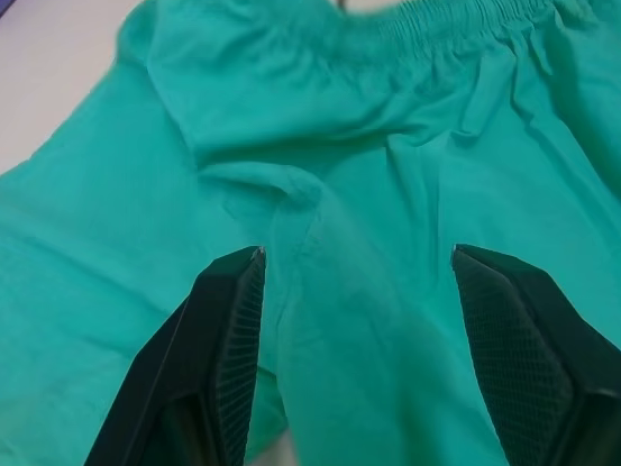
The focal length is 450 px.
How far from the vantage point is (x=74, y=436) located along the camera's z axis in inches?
6.18

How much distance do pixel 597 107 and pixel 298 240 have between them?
0.16 metres

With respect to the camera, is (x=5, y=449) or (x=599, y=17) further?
(x=599, y=17)

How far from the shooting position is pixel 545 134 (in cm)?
21.2

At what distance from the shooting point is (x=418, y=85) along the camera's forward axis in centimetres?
21.9

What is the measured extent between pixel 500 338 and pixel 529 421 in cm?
1.4

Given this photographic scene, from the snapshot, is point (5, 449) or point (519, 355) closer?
point (519, 355)

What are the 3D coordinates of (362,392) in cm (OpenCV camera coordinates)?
(1.7, 5.3, 14.7)

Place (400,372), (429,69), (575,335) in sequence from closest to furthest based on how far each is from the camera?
1. (575,335)
2. (400,372)
3. (429,69)

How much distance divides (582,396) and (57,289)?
0.635ft

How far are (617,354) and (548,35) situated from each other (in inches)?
8.54

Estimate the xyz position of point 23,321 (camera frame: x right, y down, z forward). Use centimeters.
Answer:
(-11.8, 3.6, 18.3)

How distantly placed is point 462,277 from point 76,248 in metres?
0.17

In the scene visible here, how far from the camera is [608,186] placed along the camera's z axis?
7.60 inches

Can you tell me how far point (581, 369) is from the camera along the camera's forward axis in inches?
2.33

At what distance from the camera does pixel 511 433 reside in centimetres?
7.5

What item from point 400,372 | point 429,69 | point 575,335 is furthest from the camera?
point 429,69

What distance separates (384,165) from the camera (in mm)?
209

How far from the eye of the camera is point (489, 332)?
0.08 metres

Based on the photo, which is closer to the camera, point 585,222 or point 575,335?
point 575,335

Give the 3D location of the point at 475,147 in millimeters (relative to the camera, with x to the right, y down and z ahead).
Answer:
(80, -42, 211)

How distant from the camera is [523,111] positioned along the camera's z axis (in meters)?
0.22

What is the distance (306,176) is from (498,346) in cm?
12.0
